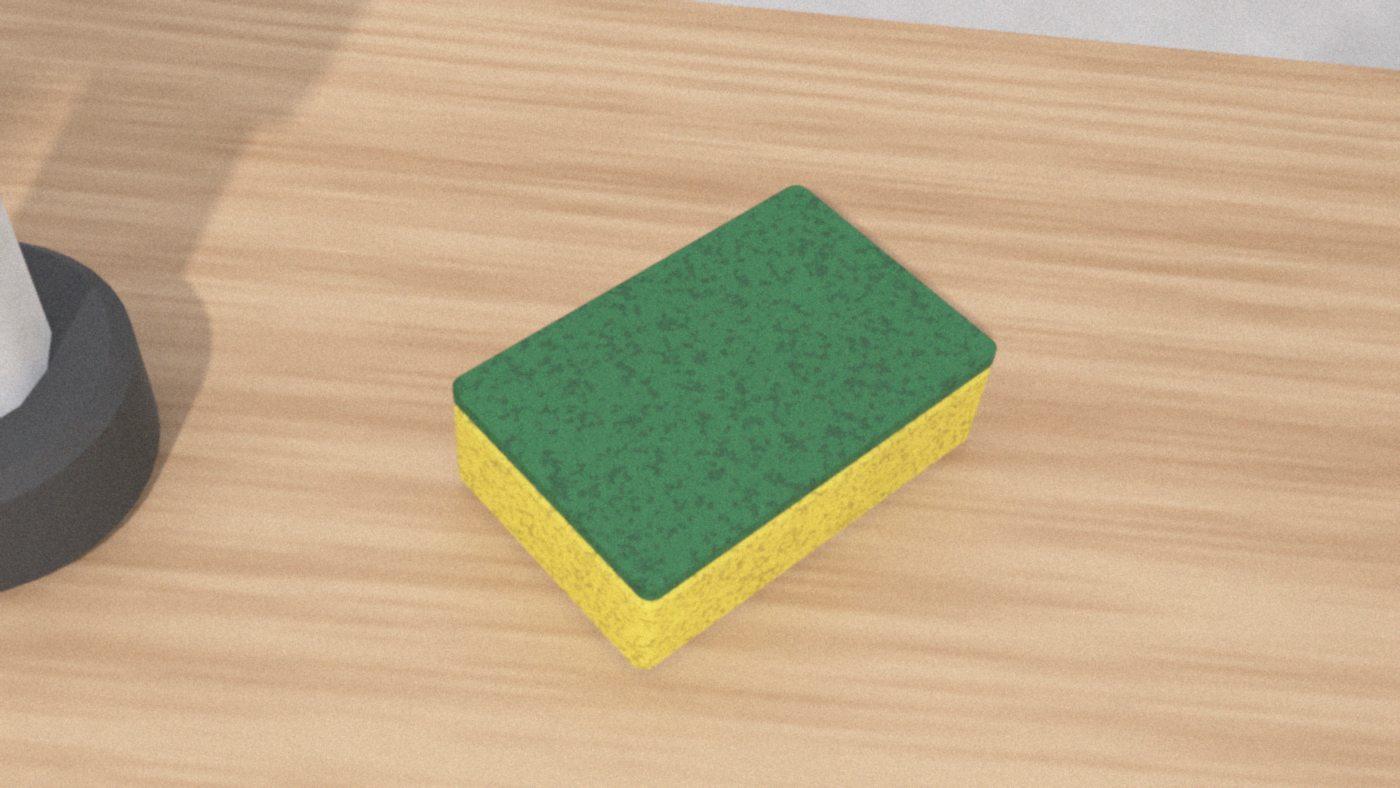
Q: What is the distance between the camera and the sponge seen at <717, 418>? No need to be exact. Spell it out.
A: thirty-two centimetres
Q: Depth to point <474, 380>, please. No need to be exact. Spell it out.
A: thirty-three centimetres
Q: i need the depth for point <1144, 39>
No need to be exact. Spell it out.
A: one hundred forty-seven centimetres
